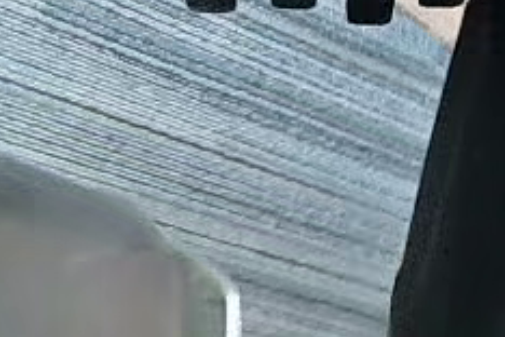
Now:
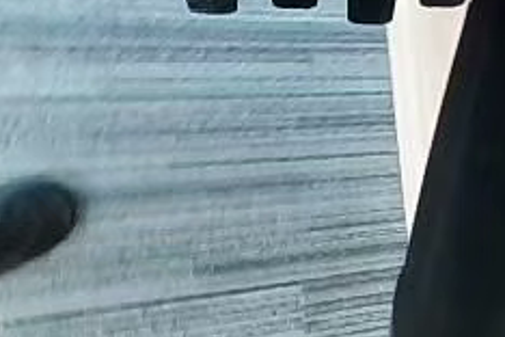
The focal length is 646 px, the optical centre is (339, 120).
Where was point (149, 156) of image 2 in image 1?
[242, 235]
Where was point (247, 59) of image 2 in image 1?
[377, 164]
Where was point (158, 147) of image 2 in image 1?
[255, 228]
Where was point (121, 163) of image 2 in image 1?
[211, 232]
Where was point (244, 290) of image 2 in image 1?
out of view
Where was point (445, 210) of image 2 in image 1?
on the gripper
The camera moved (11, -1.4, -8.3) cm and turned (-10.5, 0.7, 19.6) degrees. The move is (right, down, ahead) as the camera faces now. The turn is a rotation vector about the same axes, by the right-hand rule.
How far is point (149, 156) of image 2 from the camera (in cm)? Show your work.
Match in image 1: (242, 235)
Lens distortion: small
Corrected for the turn = (242, 235) rotated by (10.5, -0.7, -19.6) degrees = (260, 144)
Parallax in x = 260 − 149 = 111 px
Pixels from centre = 260 − 339 = -79 px
Depth = (focal length × move right − pixels from centre × move ahead) ÷ parallax = (646 × 11 − (-79) × (-8.3)) ÷ 111 = (7106 − 655.7) ÷ 111 = 6450.3 ÷ 111 = 58.1 cm
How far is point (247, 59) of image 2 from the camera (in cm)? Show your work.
Match in image 1: (377, 164)
Lens distortion: small
Corrected for the turn = (377, 164) rotated by (10.5, -0.7, -19.6) degrees = (362, 33)
Parallax in x = 362 − 247 = 115 px
Pixels from centre = 362 − 339 = 23 px
Depth = (focal length × move right − pixels from centre × move ahead) ÷ parallax = (646 × 11 − 23 × (-8.3)) ÷ 115 = (7106 − (-190.9)) ÷ 115 = 7296.9 ÷ 115 = 63.5 cm
